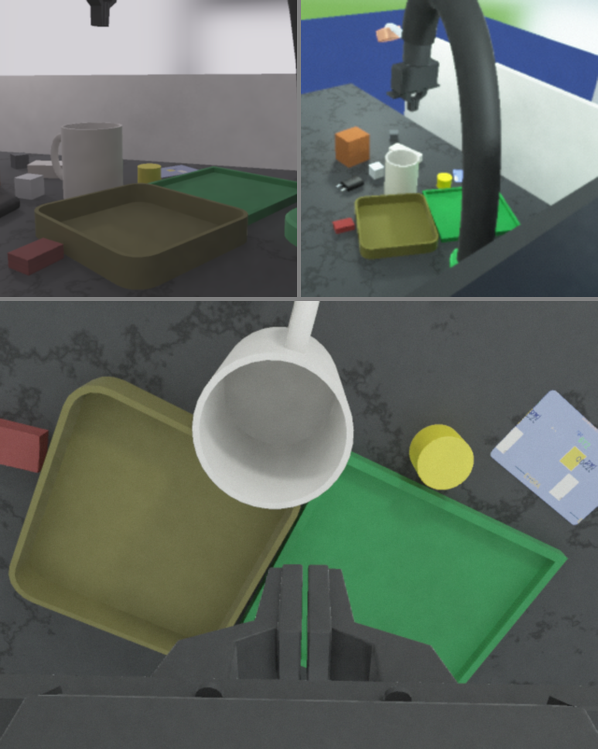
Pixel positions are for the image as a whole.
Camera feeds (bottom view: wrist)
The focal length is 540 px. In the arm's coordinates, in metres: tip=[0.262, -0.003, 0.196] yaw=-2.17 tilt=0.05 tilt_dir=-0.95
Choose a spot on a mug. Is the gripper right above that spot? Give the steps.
Mug: at (275, 417)
Spot straight below the gripper: (302, 403)
Gap right in the picture ~ -0.017 m
Gap up in the picture ~ -0.009 m
Picture right, in the arm's axes = (cos(yaw), sin(yaw)) = (cos(-2.17), sin(-2.17)) = (-0.564, -0.826)
Picture up, in the arm's axes = (-sin(yaw), cos(yaw)) = (0.826, -0.564)
Move = gap right * picture right + gap up * picture up = -0.017 * (-0.564, -0.826) + (-0.009) * (0.826, -0.564) = (0.002, 0.019) m
Goal = tip + move = (0.262, -0.003) + (0.002, 0.019) = (0.264, 0.016) m
Length of the move = sqrt(0.002**2 + 0.019**2) = 0.019 m
Lined up (within 0.02 m)? 0.019 < 0.02, so yes
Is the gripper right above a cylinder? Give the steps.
Cylinder: at (441, 457)
Spot straight below the gripper: (302, 403)
Gap right in the picture ~ 0.084 m
Gap up in the picture ~ -0.026 m
Picture right, in the arm's axes = (cos(yaw), sin(yaw)) = (cos(-2.17), sin(-2.17)) = (-0.564, -0.826)
Picture up, in the arm's axes = (-sin(yaw), cos(yaw)) = (0.826, -0.564)
Move = gap right * picture right + gap up * picture up = 0.084 * (-0.564, -0.826) + (-0.026) * (0.826, -0.564) = (-0.069, -0.055) m
Goal = tip + move = (0.262, -0.003) + (-0.069, -0.055) = (0.193, -0.058) m
Length of the move = sqrt((-0.069)**2 + (-0.055)**2) = 0.088 m
Lined up (within 0.02 m)? 0.088 >= 0.02, so no
